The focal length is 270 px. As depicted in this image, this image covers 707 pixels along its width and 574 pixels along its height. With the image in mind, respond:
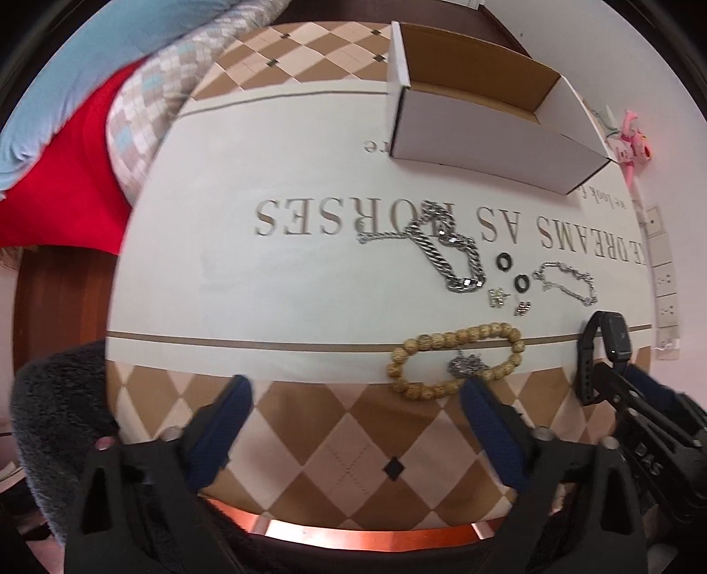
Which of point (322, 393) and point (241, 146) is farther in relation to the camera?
point (241, 146)

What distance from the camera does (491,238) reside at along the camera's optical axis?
0.18m

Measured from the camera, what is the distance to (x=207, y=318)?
0.546ft

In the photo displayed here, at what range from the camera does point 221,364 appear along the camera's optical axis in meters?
0.16

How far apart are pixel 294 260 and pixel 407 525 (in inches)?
8.24

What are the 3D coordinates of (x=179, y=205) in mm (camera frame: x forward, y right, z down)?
(180, -146, -78)

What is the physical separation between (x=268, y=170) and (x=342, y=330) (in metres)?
0.13

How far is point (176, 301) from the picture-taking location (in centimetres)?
16.7

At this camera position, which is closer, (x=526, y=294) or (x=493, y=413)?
(x=493, y=413)

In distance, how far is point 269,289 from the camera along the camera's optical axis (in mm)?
171

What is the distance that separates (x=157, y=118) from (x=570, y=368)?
499mm

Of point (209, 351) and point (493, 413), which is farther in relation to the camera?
point (209, 351)

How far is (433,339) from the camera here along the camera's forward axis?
0.540 feet

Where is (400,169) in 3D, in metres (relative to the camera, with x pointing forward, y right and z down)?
(0.187, 0.034, -0.099)

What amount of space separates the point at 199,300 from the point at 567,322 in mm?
282

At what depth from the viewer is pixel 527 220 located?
0.602 ft

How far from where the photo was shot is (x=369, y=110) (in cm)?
19.7
